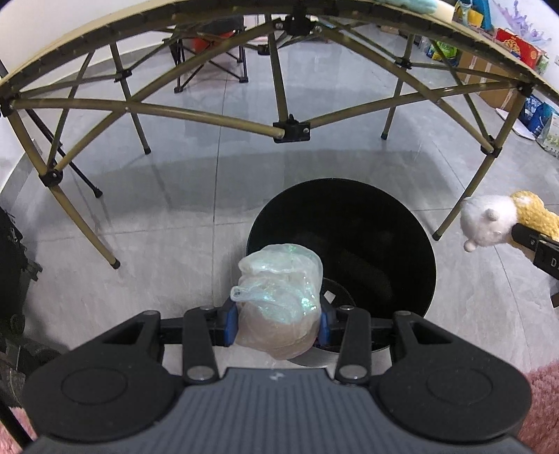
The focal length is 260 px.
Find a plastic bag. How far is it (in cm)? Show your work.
Pixel: (280, 300)
Opposite edges: (232, 299), (320, 303)
Size in pixels = √((320 − 232)² + (303 − 299)²) = 88 px
Real size ≈ 4.2 cm
Depth = focal length × real size / size in pixels = 260 × 4.2 / 88 = 12.4 cm
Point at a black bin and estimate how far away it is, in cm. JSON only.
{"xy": [384, 224], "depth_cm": 34.2}
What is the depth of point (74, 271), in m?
0.530
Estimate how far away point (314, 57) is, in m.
1.312
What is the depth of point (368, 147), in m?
0.802
